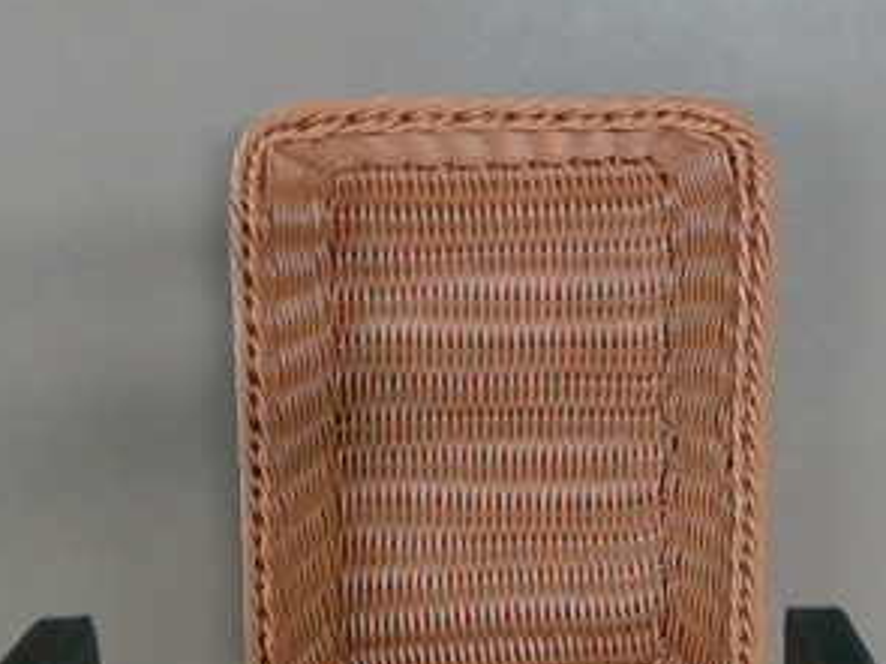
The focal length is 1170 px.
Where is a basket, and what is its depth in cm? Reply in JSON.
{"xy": [503, 295], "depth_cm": 59.0}
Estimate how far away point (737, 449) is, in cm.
54.4
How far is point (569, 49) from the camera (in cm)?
57.7
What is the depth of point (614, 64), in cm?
57.8
